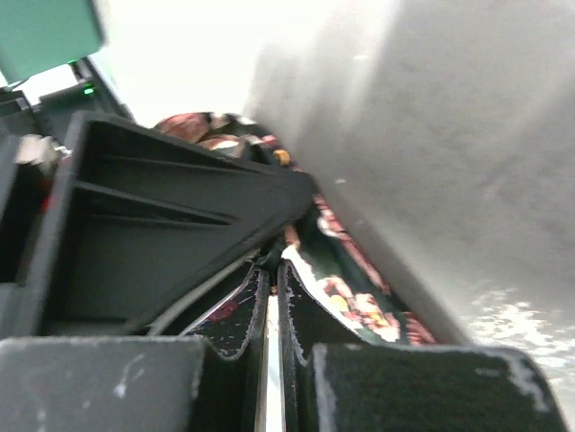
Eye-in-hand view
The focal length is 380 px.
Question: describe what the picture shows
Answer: A blurry close-up of dark gripper fingers by a black angular object, with dark floral-patterned material behind it, a shiny grey surface on the right and a bit of green at the top left.

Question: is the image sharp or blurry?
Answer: Blurry, looks like motion blur

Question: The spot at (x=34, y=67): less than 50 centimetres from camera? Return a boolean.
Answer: true

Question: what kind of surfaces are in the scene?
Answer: There's a smooth, shiny grey surface on the right and a plain white area at the top.

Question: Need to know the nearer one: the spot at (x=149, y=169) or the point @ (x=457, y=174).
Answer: point @ (x=457, y=174)

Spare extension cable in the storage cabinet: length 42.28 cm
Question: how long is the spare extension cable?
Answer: 42.28 cm

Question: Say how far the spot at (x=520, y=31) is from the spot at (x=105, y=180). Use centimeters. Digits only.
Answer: 11.0

